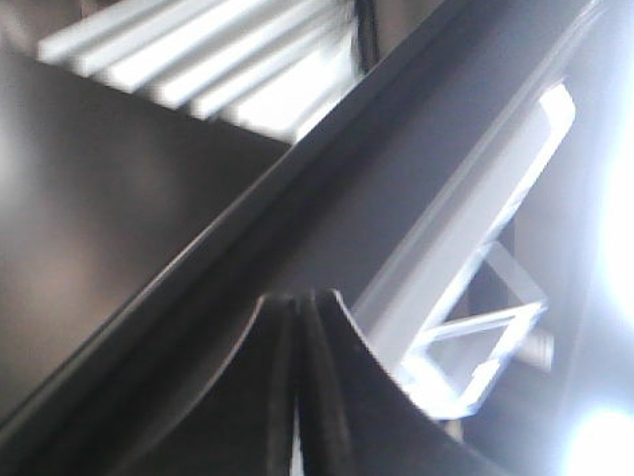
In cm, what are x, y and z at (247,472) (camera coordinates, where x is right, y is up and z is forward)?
(-0.7, -2.3, 6.7)

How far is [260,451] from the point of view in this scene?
0.07 metres

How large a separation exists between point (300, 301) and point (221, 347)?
6.88 inches

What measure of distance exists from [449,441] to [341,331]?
0.03 metres

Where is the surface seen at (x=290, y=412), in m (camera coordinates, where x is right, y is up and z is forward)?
(-0.003, -0.021, 0.082)

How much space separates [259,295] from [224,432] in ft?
0.76

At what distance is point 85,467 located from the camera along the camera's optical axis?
0.834 feet

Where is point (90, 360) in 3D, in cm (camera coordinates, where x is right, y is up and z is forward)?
(-8.9, -4.8, 26.7)

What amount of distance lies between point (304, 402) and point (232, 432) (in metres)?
0.03

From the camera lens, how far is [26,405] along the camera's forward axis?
0.26m

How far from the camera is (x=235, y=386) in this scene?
0.09m

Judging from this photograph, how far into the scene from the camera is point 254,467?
6.8cm

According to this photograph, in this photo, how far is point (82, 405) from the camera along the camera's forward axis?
10.17 inches

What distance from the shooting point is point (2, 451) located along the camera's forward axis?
0.25 m

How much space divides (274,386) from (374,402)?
0.01 meters

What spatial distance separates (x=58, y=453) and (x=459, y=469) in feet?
0.72

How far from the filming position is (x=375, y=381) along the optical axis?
0.09m

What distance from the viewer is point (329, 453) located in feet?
0.25
